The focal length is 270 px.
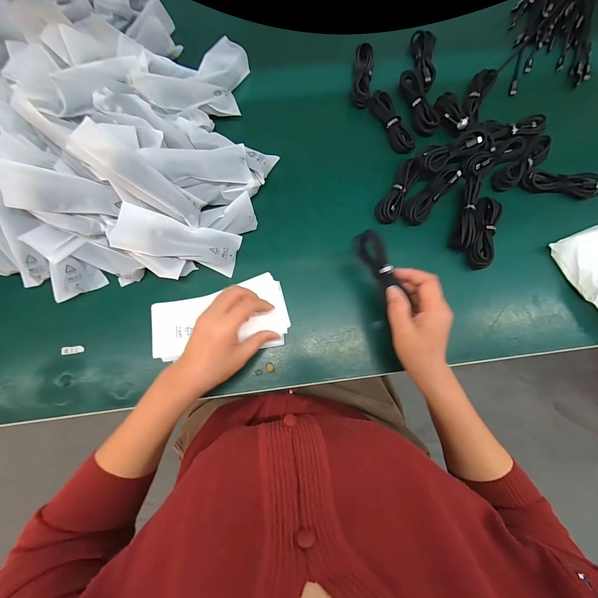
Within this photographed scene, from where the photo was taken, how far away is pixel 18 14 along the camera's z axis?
0.33 m

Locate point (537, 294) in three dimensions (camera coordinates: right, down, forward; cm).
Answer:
(34.4, -0.7, 39.2)

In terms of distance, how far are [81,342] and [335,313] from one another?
0.35 metres

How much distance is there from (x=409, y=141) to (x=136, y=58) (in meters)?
0.41

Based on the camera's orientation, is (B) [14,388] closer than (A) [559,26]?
Yes

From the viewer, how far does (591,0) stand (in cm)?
47.0

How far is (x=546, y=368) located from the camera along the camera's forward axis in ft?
3.52

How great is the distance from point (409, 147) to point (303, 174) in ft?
0.56

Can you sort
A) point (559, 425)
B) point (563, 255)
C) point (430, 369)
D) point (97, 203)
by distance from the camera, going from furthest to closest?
1. point (559, 425)
2. point (563, 255)
3. point (97, 203)
4. point (430, 369)

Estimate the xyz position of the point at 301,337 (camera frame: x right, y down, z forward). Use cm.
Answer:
(0.4, 5.4, 38.1)

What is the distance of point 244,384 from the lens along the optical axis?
36.4 centimetres

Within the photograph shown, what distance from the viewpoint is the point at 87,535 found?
25.7 centimetres

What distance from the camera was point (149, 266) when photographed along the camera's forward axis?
0.37m

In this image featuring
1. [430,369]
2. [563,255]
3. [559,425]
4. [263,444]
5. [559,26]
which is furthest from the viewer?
[559,425]

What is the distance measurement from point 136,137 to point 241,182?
13.6cm

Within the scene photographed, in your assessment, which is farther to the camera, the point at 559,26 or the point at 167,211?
the point at 559,26

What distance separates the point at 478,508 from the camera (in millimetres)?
208

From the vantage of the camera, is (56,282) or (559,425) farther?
(559,425)

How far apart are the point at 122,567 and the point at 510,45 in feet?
2.79

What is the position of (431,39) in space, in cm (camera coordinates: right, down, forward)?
(22.3, -44.0, 46.0)

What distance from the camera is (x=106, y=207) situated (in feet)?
1.16

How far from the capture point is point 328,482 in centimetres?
20.8

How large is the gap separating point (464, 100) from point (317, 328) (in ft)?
1.45
